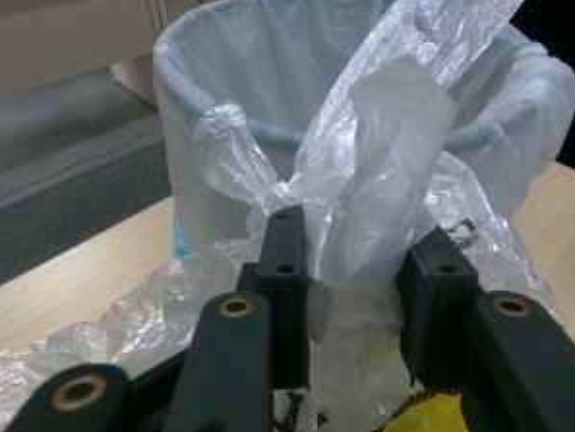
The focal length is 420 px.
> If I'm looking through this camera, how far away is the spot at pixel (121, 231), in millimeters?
522
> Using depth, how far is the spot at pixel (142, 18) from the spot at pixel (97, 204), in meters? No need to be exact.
0.68
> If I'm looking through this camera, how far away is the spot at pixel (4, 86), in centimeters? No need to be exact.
134
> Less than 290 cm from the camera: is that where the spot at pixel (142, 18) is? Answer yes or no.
Yes.
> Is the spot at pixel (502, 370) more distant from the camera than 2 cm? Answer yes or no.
Yes.
